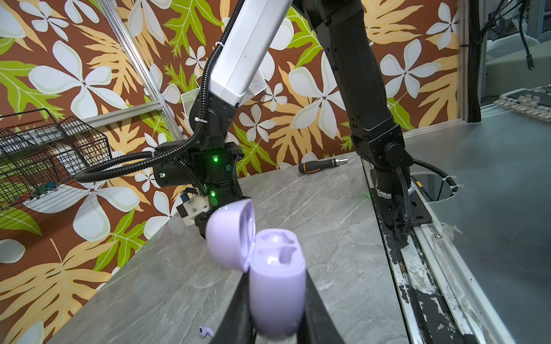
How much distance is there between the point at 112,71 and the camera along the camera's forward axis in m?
0.699

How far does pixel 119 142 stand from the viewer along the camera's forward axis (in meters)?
0.678

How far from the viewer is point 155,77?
81.0 cm

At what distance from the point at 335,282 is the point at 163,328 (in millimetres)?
316

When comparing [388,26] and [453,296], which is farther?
[388,26]

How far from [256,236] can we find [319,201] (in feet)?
1.446

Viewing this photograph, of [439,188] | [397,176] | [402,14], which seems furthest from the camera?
[402,14]

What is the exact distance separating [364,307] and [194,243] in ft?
1.465

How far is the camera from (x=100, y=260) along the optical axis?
569mm

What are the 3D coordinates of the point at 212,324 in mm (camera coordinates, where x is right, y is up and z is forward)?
(-102, -241, 321)

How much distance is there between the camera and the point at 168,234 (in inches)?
25.38

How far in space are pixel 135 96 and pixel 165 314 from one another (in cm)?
74.4

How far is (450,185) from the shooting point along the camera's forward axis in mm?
384

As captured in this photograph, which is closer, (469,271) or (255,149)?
(469,271)

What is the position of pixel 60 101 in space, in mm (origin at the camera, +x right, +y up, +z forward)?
(-609, 183, 552)

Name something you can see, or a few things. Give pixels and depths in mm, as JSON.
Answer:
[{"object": "lavender charging case", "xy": [277, 291], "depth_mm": 60}]

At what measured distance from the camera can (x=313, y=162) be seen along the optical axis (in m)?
0.635

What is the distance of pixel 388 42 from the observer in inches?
21.36
